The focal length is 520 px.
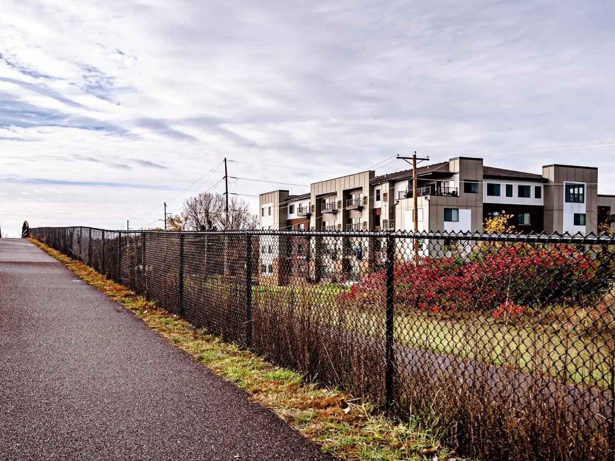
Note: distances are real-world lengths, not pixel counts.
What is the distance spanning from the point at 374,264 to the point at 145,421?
103 inches

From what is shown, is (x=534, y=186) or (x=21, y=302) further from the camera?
(x=534, y=186)

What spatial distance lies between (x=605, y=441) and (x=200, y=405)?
3.17 metres

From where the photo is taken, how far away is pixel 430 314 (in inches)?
231

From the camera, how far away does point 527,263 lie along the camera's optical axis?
4.76m

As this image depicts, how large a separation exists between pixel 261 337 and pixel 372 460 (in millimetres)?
2997

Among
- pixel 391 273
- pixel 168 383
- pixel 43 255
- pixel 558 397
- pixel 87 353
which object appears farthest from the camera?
pixel 43 255

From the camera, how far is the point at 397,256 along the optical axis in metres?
5.77

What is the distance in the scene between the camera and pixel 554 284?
1029 centimetres

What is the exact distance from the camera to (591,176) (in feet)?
199

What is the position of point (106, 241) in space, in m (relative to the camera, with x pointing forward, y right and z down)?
(15.86, -6.32, 0.36)

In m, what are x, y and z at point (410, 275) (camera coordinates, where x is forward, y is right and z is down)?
(5.32, 1.04, 0.45)

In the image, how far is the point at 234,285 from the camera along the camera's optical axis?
7.25 m

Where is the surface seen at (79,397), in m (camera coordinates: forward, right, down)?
(4.88, -2.21, 1.62)

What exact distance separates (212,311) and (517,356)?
4.96m

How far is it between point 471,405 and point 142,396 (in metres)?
3.00

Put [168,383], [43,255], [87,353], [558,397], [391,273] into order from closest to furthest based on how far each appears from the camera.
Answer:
[558,397] → [391,273] → [168,383] → [87,353] → [43,255]

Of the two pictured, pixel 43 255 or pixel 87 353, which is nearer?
pixel 87 353

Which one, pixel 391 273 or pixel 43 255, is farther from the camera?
pixel 43 255

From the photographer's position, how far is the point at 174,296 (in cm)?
949

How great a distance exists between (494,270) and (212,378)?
10.4 ft

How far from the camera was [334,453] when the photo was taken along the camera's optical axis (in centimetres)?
381

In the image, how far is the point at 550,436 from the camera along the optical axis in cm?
343
